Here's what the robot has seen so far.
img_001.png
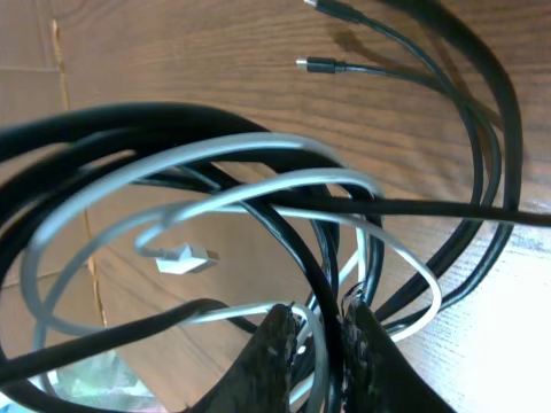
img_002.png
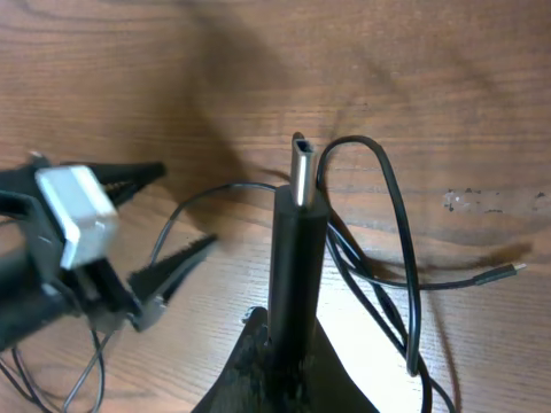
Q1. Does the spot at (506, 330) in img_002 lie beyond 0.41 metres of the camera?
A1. No

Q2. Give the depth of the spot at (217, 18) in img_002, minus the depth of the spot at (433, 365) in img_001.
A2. 0.077 metres

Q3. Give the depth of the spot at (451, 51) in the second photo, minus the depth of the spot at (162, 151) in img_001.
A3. 0.170 metres

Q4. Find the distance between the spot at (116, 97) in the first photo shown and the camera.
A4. Approx. 0.555 metres

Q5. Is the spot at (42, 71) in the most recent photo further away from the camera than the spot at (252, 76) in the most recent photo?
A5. Yes

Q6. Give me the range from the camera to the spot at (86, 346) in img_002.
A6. Approx. 0.432 metres

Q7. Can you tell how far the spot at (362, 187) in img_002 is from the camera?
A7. Approx. 0.287 metres

